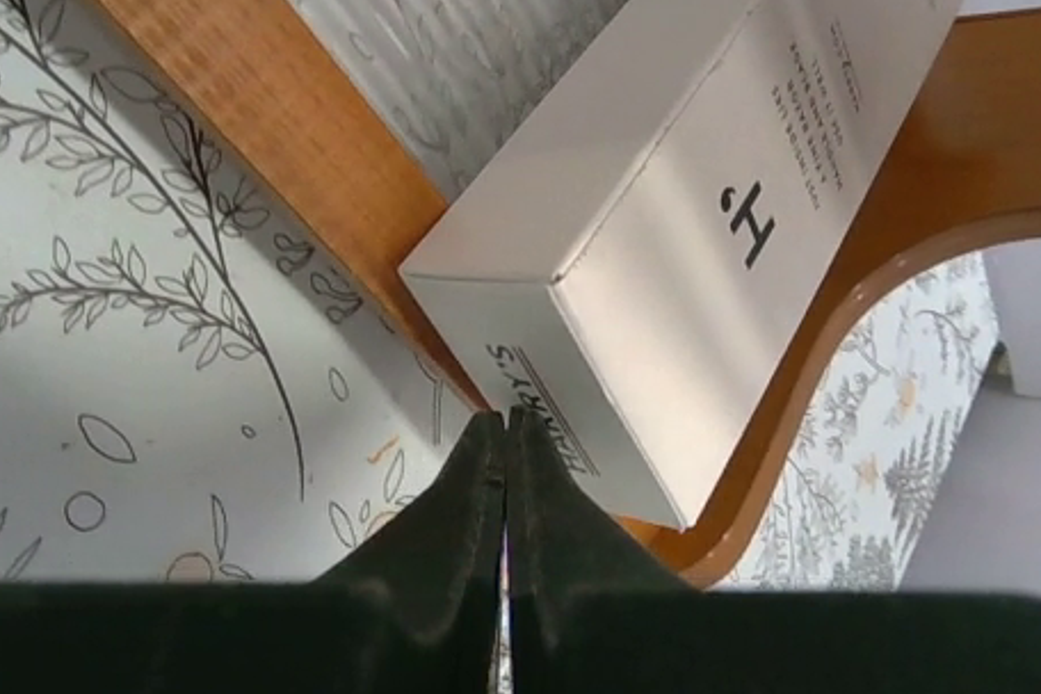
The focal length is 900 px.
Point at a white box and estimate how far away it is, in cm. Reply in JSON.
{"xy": [622, 277], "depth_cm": 12.9}
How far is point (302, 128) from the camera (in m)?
0.129
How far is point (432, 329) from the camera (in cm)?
15.3
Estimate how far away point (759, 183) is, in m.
0.154
